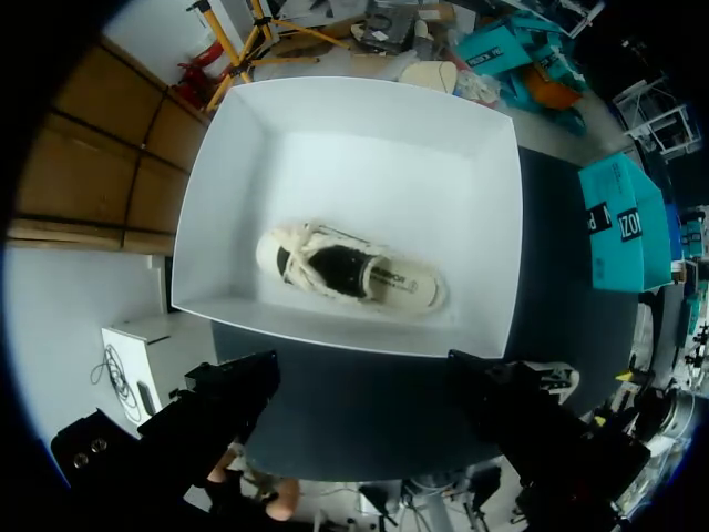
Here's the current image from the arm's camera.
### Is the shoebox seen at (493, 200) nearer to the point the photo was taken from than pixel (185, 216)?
No.

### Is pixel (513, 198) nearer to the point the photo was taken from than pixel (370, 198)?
Yes.

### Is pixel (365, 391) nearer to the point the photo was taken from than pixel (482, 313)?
No.

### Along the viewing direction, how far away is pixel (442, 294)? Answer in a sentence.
The camera is 31.6 cm from pixel (442, 294).

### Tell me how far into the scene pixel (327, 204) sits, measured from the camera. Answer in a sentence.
That's 34.0 cm.

